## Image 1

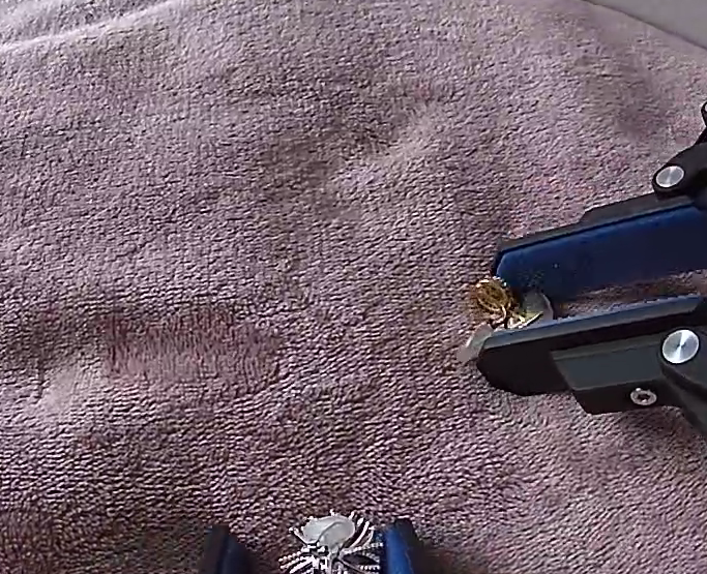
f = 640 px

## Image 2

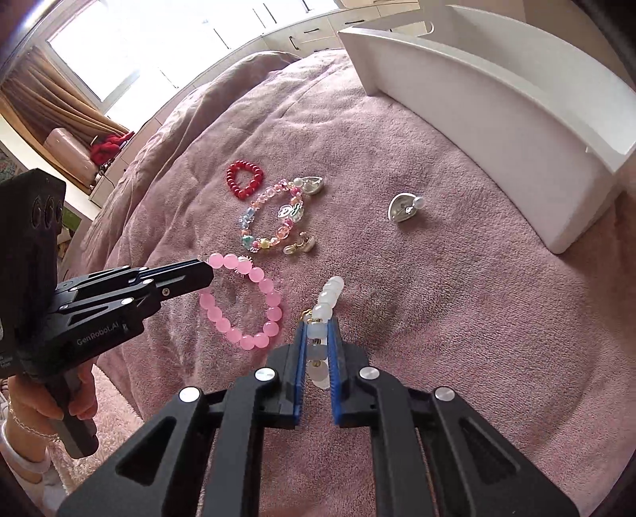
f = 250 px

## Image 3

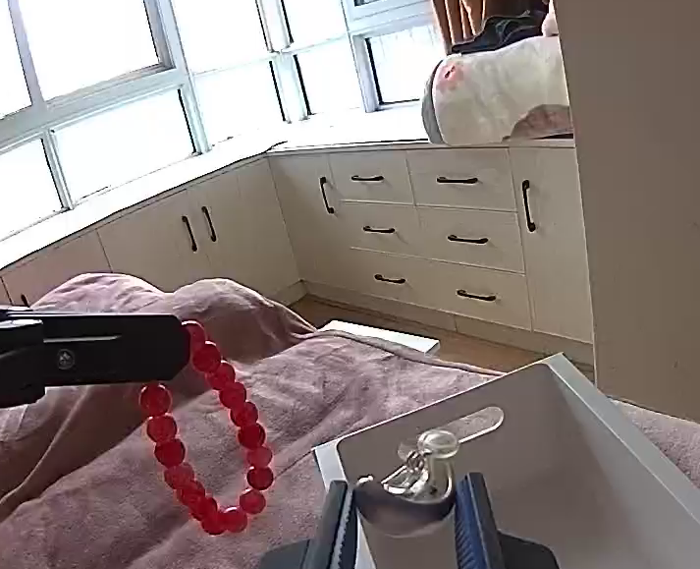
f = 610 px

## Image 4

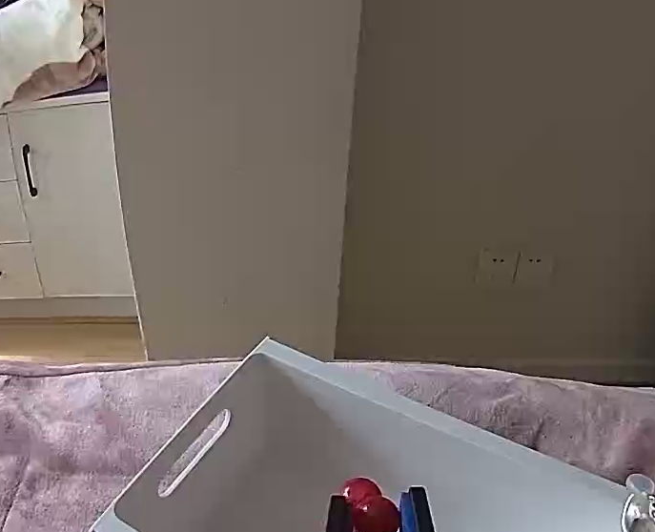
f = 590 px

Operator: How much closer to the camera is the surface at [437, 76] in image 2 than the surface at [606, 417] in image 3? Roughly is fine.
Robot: 210mm.
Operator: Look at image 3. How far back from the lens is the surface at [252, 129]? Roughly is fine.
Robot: About 2900mm.
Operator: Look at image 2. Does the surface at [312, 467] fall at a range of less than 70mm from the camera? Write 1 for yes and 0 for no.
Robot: 0
